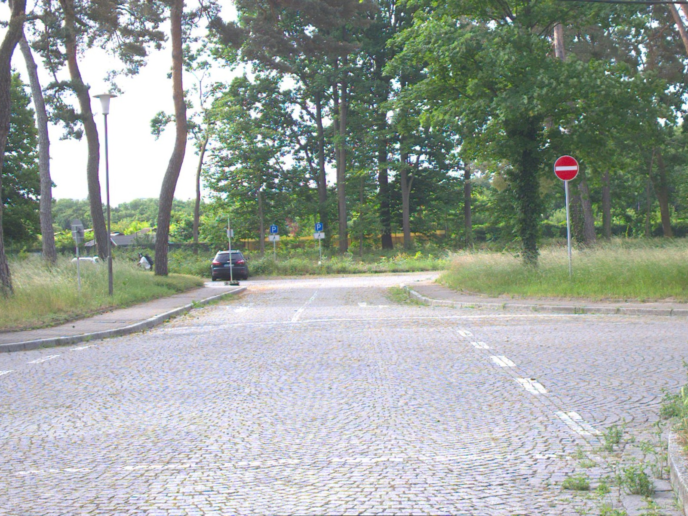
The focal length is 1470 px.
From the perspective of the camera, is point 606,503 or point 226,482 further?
point 226,482

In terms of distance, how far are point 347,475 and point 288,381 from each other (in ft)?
21.2

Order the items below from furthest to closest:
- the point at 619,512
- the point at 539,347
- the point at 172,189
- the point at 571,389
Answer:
the point at 172,189 > the point at 539,347 > the point at 571,389 > the point at 619,512

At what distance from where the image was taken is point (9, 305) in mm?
31214

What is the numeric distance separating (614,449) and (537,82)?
27.3 metres

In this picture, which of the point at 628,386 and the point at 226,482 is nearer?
the point at 226,482

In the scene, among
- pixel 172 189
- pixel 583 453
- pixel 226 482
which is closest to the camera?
pixel 226 482

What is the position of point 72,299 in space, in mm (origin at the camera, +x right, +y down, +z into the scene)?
(-6074, 916, 33047)

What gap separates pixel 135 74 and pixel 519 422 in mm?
50636

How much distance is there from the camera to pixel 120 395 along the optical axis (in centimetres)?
1510

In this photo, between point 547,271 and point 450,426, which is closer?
point 450,426

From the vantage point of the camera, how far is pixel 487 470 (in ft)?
31.4

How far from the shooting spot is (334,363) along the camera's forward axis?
60.0 feet

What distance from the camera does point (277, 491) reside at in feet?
29.8

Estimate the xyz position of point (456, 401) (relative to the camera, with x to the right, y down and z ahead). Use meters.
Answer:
(1.04, 1.32, 13.63)

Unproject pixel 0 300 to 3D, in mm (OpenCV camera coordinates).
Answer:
(-7493, 931, 32249)

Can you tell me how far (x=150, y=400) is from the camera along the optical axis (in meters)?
14.6

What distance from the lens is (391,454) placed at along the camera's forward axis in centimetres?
1034

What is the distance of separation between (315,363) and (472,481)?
9.32 meters

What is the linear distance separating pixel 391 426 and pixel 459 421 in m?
0.59

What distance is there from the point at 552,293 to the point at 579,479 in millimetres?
25951

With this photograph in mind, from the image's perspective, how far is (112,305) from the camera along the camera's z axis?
35.4m

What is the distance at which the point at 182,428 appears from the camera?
12.2 metres
